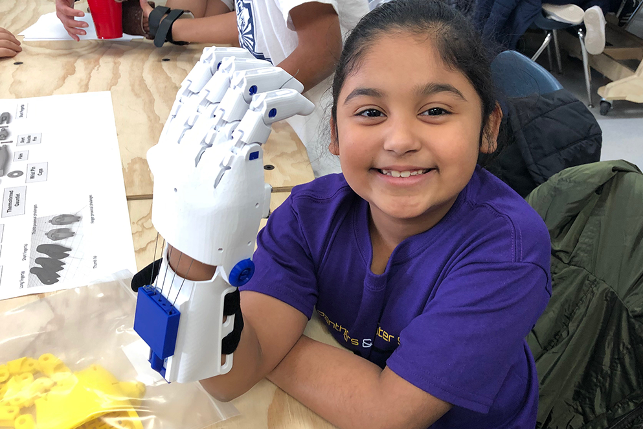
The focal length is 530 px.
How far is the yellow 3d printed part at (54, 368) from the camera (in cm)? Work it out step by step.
Edges: (39, 357), (67, 377)
Real size ≈ 3.7 cm
Size in the image = √((67 − 39)² + (377 − 357)²) = 34 px
Distance from the camera = focal length × real size ÷ size in the image = 530 × 3.7 ÷ 34 = 57.7 cm
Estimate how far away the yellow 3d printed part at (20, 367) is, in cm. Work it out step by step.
Edges: (7, 368), (38, 362)
Real size ≈ 3.4 cm
Size in the image = √((38 − 7)² + (368 − 362)²) = 32 px
Distance from the camera = focal length × real size ÷ size in the image = 530 × 3.4 ÷ 32 = 56.3 cm
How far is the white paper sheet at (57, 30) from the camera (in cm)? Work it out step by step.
Edges: (24, 36), (143, 36)
Real size ≈ 34.5 cm
Size in the image = 143 − 24 = 119 px
Distance from the camera = focal length × real size ÷ size in the image = 530 × 34.5 ÷ 119 = 153.7 cm
